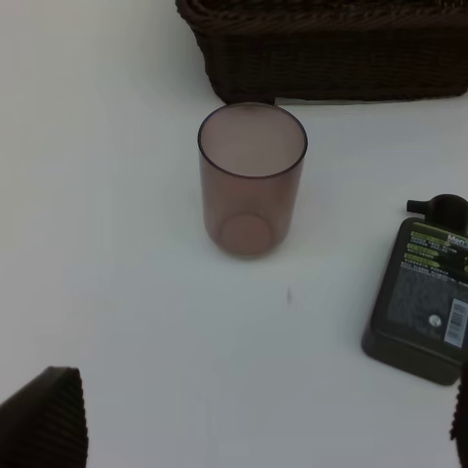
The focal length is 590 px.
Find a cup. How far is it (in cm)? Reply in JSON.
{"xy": [253, 143], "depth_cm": 41.2}
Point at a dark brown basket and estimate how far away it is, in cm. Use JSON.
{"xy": [267, 49], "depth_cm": 46.6}
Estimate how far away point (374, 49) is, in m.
0.476
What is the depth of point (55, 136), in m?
0.495
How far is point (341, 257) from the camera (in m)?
0.443
